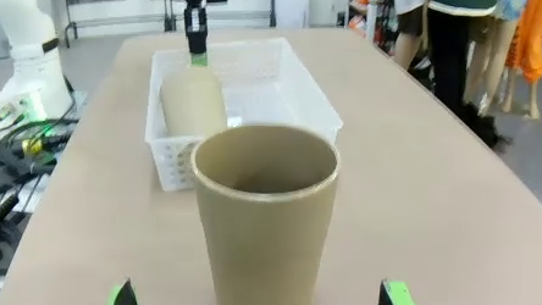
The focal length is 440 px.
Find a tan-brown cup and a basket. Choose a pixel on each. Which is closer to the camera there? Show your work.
Tan-brown cup: at (265, 176), depth ~ 30.3 cm
Basket: at (267, 83), depth ~ 73.6 cm
Depths: 30.3 < 73.6
Answer: tan-brown cup
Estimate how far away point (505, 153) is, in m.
2.193
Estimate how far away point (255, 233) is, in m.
0.233
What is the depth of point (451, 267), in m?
0.382
